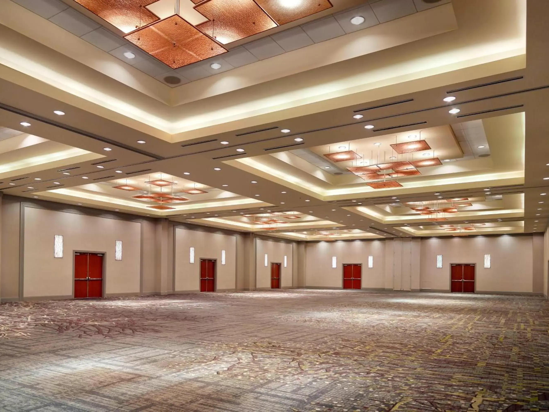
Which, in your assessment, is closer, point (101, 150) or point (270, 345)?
point (270, 345)

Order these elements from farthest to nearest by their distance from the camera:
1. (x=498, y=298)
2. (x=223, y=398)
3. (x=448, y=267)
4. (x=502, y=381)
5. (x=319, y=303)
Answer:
(x=448, y=267) > (x=498, y=298) > (x=319, y=303) > (x=502, y=381) > (x=223, y=398)

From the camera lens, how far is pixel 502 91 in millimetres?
8434

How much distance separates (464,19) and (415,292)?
31328 millimetres

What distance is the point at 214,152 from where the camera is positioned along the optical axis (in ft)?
41.5

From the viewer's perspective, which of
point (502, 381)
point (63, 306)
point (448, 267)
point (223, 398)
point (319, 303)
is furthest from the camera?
point (448, 267)

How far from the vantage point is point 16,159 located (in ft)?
51.9

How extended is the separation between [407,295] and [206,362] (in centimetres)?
2601

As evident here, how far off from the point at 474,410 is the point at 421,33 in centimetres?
575

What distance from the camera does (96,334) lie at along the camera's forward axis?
1016cm

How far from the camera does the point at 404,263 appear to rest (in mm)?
37711

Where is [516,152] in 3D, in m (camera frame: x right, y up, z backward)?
(7.69, 1.70, -14.46)

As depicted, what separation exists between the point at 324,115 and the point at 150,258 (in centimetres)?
2001

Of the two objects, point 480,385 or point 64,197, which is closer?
point 480,385

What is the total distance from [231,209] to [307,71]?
1578 cm

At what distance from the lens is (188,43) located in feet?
21.3

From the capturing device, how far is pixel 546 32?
634cm

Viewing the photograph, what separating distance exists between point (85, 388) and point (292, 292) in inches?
1095

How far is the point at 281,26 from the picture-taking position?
7749 millimetres

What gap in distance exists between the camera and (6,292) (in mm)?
19163

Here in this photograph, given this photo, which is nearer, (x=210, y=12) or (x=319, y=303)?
(x=210, y=12)

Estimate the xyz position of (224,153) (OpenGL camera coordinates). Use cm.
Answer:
(-144, 150, -1285)

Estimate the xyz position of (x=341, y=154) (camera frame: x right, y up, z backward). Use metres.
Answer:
(1.98, 1.54, -13.34)
